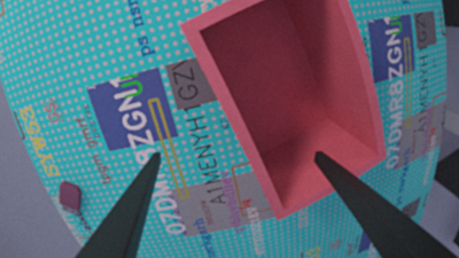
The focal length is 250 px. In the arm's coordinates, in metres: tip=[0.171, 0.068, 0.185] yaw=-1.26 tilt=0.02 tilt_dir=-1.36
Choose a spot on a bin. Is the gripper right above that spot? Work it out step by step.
Bin: at (293, 83)
Spot straight below the gripper: (224, 112)
Gap right in the picture ≈ 0.061 m
Gap up in the picture ≈ 0.029 m
Picture right, in the arm's axes = (cos(yaw), sin(yaw)) = (cos(-1.26), sin(-1.26)) = (0.306, -0.952)
Picture up, in the arm's axes = (-sin(yaw), cos(yaw)) = (0.952, 0.306)
Move = gap right × picture right + gap up × picture up = 0.061 × (0.306, -0.952) + 0.029 × (0.952, 0.306) = (0.046, -0.049) m
New position = tip + move = (0.171, 0.068) + (0.046, -0.049) = (0.217, 0.019) m
Distance to move = √(0.046² + (-0.049)²) = 0.067 m
Lined up (within 0.02 m)? 0.067 ≥ 0.02, so no
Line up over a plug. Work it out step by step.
Plug: at (70, 197)
Spot straight below the gripper: (224, 112)
Gap right in the picture ≈ -0.161 m
Gap up in the picture ≈ -0.100 m
Picture right, in the arm's axes = (cos(yaw), sin(yaw)) = (cos(-1.26), sin(-1.26)) = (0.306, -0.952)
Picture up, in the arm's axes = (-sin(yaw), cos(yaw)) = (0.952, 0.306)
Move = gap right × picture right + gap up × picture up = -0.161 × (0.306, -0.952) + (-0.100) × (0.952, 0.306) = (-0.144, 0.123) m
New position = tip + move = (0.171, 0.068) + (-0.144, 0.123) = (0.027, 0.191) m
Distance to move = √((-0.144)² + 0.123²) = 0.189 m
Lined up before the move (within 0.02 m)? 0.189 ≥ 0.02, so no
